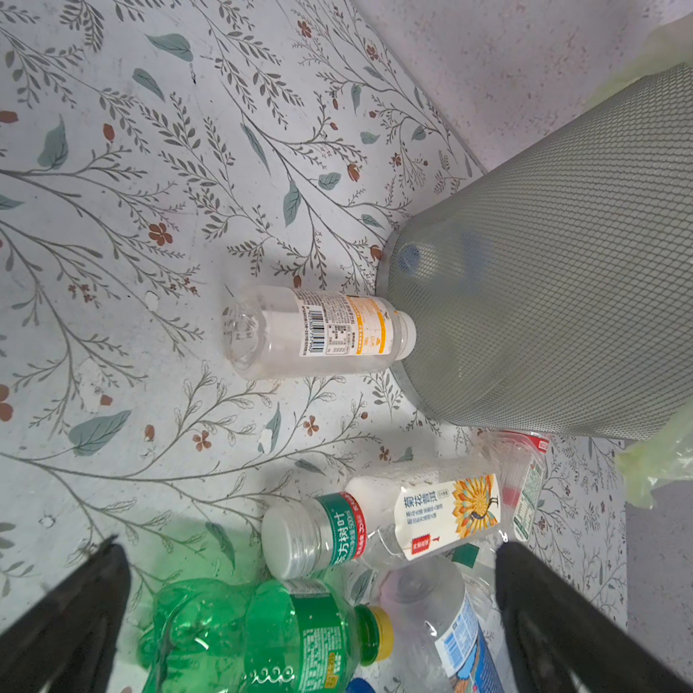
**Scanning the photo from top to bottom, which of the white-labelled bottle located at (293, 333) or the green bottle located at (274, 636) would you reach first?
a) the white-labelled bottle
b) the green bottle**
a

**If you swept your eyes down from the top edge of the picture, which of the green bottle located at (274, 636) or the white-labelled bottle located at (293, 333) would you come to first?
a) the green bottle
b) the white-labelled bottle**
b

